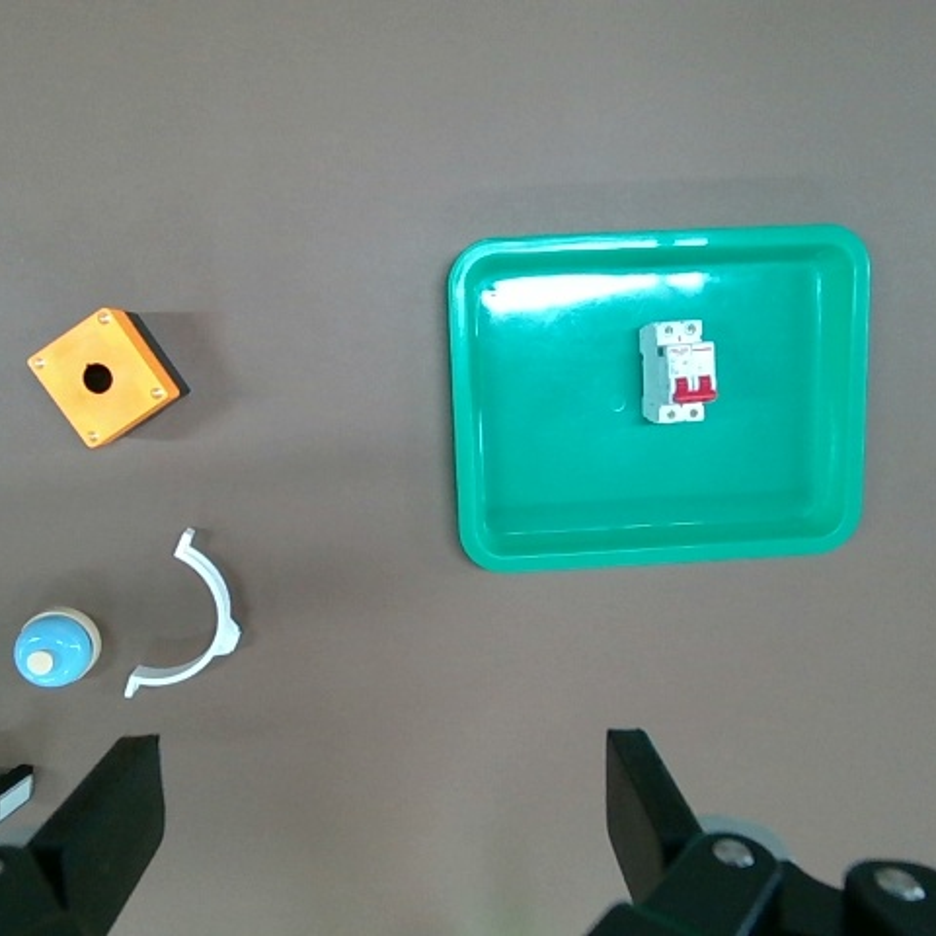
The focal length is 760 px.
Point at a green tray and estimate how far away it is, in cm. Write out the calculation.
Position in the image: (564, 470)
Edge pixels: (453, 407), (866, 389)
Size in the image = √((866 − 453)² + (407 − 389)²) = 413 px
Actual size ≈ 32.8 cm
Distance from the camera = focal length × actual size ÷ size in the image = 760 × 32.8 ÷ 413 = 60.4 cm
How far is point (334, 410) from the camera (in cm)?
61.4
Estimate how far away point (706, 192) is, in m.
0.597
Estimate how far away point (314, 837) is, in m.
0.671
